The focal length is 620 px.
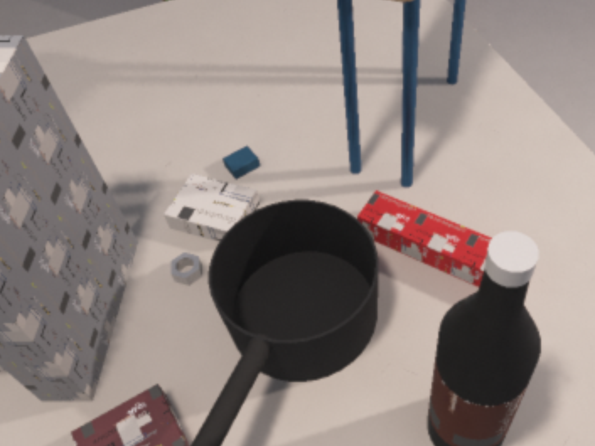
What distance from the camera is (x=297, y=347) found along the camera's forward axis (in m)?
0.582

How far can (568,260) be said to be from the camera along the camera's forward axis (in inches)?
27.39

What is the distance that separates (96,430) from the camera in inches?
24.19

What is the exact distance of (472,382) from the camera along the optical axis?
0.434 m

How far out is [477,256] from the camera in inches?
26.41

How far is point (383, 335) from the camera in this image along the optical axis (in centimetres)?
66.9

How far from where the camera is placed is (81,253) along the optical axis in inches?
25.45

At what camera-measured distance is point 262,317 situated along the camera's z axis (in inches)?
27.46

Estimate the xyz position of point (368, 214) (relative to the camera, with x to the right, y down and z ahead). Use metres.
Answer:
(0.084, -0.010, 0.725)

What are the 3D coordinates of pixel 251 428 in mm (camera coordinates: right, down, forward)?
(-43, 204, 627)

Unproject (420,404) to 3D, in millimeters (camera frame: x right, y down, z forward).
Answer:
(125, 183, 617)

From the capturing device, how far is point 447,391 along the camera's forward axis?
476mm
